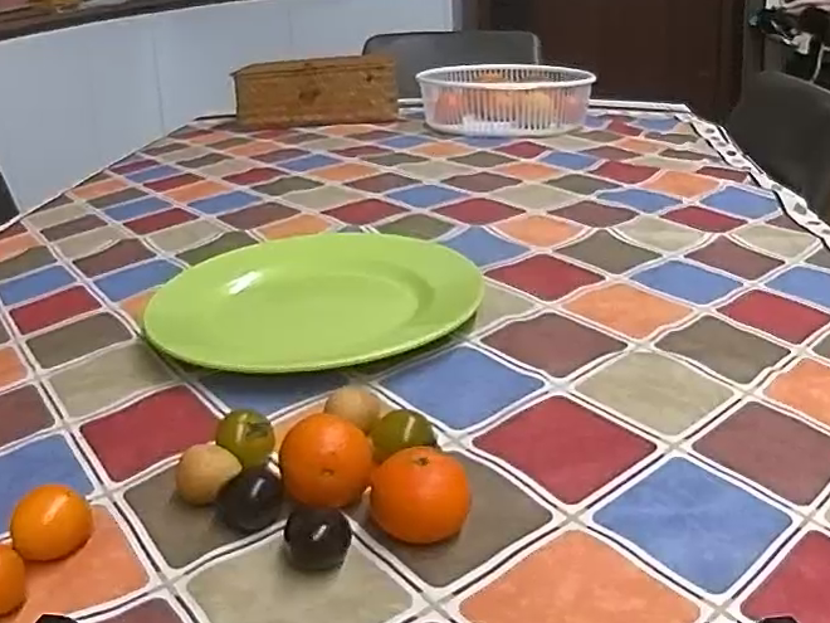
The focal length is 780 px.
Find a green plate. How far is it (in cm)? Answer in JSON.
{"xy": [325, 298], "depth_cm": 52.0}
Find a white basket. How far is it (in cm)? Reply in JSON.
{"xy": [484, 100], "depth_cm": 97.4}
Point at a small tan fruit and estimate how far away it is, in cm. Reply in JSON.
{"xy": [205, 468], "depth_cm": 32.4}
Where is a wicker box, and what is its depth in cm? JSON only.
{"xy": [311, 88], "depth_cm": 112.3}
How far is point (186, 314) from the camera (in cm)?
49.1
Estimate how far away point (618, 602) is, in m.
0.274
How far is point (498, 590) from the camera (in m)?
0.283
